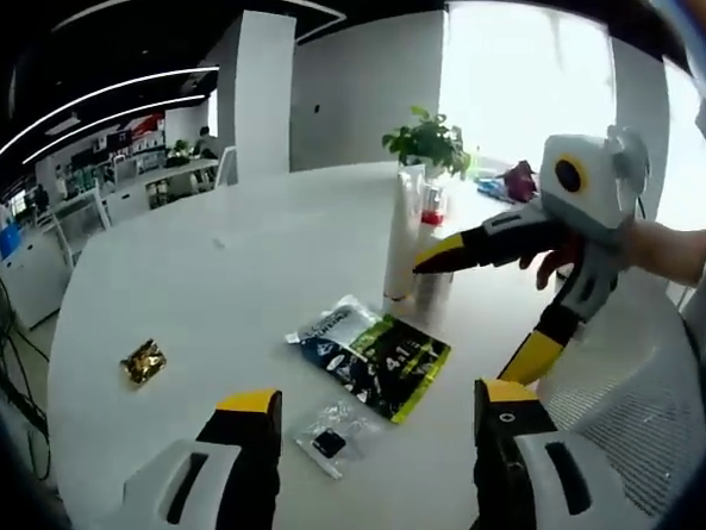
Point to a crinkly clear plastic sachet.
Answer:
(330, 435)

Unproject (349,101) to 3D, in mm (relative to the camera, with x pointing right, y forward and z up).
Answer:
(-65, 2645, 2007)

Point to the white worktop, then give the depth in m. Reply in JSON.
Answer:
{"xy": [216, 293], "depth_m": 0.347}

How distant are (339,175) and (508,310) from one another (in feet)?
3.160

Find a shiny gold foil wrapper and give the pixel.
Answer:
(143, 362)

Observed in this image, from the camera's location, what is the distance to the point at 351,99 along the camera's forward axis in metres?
2.613

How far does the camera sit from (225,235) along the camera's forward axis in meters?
0.529

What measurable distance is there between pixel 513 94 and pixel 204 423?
2.769 metres

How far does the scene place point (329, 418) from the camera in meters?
0.199

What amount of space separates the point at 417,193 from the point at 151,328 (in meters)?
0.392

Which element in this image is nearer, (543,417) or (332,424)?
(543,417)

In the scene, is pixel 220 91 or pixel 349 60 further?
pixel 349 60

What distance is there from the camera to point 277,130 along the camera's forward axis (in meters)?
2.575

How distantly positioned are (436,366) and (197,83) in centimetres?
629.4

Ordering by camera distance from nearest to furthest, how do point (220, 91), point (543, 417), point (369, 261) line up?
point (543, 417) < point (369, 261) < point (220, 91)

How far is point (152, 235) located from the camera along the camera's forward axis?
1.756 ft

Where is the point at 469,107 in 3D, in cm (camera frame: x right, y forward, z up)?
(112.2, 193.0, 155.1)

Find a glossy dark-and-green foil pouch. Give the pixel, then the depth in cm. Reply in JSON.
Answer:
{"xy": [376, 355], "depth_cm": 26.2}

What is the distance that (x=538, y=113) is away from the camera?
1514 mm

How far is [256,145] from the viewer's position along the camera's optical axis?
8.126 feet

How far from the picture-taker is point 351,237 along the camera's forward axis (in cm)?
52.9
